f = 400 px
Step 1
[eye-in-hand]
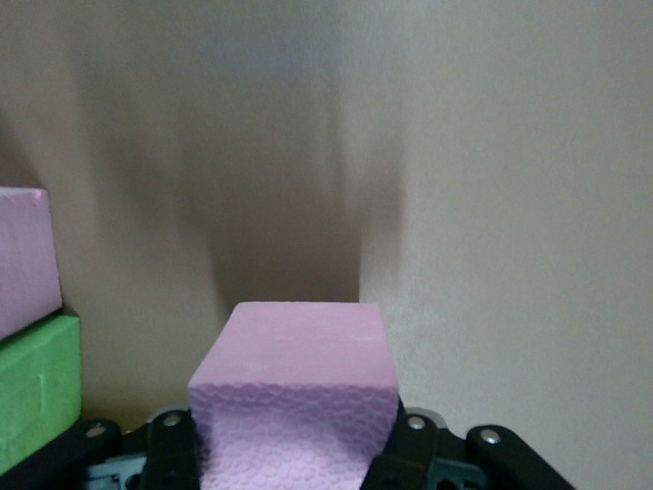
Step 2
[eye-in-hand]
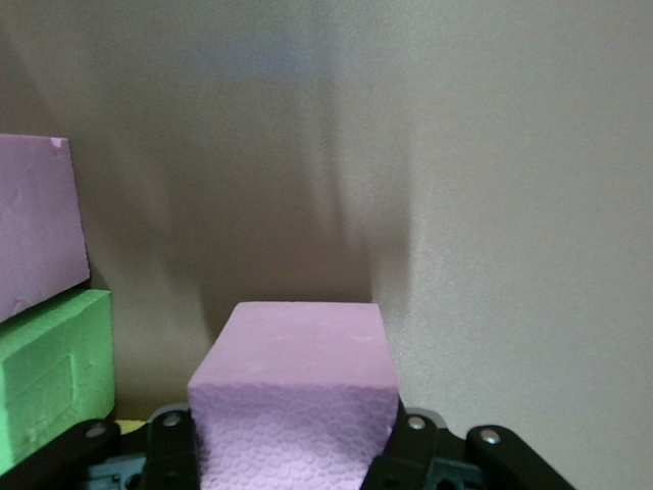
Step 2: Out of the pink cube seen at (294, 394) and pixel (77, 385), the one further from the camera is pixel (77, 385).
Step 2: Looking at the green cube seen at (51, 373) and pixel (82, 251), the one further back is pixel (82, 251).
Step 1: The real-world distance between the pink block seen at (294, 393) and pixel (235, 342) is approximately 33 mm.
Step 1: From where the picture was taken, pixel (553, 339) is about 204 mm away.
